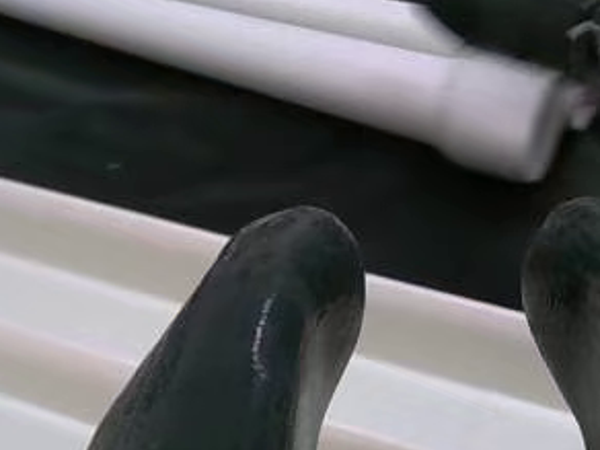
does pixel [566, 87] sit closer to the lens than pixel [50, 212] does No
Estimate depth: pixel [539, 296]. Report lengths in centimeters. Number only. 9.5
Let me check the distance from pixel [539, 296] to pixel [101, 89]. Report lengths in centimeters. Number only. 32.6
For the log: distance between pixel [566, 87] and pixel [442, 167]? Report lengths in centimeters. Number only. 6.6
